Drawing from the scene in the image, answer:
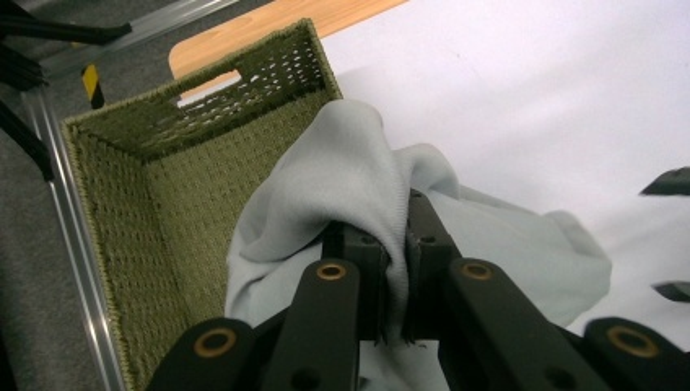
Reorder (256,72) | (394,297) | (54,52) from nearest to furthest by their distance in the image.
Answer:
(394,297), (256,72), (54,52)

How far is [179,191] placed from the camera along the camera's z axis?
0.43 meters

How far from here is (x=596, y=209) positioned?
39.3 centimetres

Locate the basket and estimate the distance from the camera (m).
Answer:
(147, 212), 0.406 m

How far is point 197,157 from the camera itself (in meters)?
0.43

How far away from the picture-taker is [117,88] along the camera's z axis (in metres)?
1.18

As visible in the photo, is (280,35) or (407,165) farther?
(280,35)

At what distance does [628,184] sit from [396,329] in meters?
0.44

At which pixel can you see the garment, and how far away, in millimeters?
(342,178), 98 millimeters

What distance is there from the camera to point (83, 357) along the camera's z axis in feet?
3.52

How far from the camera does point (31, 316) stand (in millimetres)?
1108

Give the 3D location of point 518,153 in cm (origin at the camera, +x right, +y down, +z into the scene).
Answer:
(20.5, -4.8, 41.0)

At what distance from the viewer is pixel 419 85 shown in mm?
434

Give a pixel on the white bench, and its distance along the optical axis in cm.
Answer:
(521, 90), 42.3 cm

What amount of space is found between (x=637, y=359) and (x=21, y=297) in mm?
1544

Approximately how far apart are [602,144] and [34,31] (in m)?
1.40

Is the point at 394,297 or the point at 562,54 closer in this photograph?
the point at 394,297

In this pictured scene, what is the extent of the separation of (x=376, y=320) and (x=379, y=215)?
0.03 meters

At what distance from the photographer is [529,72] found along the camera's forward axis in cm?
42.6

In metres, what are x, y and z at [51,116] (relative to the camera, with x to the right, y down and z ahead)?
(-0.986, -0.264, 1.179)
